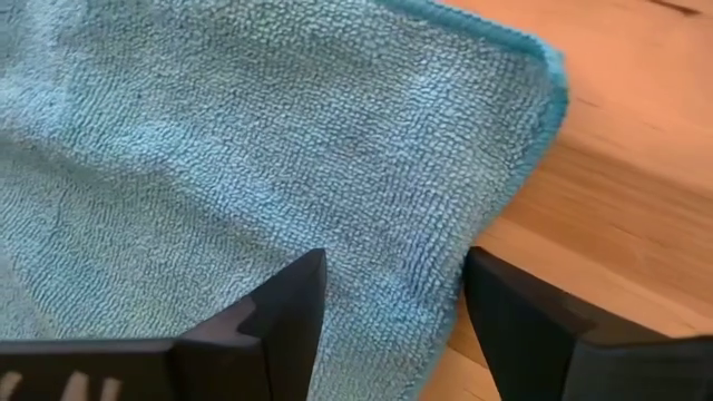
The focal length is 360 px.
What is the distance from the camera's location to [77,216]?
0.140 m

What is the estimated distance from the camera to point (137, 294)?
0.134 m

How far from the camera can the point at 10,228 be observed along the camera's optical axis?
14.8 cm

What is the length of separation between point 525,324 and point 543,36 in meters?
0.071

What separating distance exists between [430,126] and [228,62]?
0.225 feet

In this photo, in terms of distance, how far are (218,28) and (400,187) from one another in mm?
77

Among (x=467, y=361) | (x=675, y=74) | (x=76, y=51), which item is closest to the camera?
(x=675, y=74)

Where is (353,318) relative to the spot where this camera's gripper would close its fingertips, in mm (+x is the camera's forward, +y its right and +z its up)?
(1, -13, -17)

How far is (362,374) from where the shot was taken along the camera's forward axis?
112 mm

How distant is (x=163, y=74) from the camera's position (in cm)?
12.6

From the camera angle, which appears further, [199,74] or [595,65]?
[199,74]

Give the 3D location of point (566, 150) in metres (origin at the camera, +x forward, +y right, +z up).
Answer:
(0.093, 0.053, 0.013)

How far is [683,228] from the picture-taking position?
8.9 centimetres

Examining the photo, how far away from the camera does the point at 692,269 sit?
0.293 feet

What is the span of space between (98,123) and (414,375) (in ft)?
0.458

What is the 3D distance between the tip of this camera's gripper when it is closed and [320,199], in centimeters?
3.0

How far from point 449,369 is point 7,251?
0.590ft

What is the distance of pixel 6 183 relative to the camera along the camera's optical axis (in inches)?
5.81

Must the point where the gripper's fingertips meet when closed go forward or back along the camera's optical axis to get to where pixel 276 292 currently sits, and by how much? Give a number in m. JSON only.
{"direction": "back", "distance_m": 0.034}

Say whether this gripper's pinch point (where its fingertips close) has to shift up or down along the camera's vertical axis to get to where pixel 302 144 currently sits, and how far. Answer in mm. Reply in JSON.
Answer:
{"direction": "up", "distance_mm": 36}

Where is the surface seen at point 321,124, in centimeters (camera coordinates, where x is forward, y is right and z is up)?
(11.0, -1.2, 2.4)

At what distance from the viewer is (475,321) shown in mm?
95

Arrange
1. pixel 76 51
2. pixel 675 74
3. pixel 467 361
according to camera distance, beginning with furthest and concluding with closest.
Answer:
pixel 76 51, pixel 467 361, pixel 675 74

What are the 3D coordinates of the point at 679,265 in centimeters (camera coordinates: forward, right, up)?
(9.0, 8.0, -1.6)

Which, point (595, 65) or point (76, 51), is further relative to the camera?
point (76, 51)

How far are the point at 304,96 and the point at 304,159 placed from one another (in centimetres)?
1.9

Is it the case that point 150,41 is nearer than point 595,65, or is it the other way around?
point 595,65
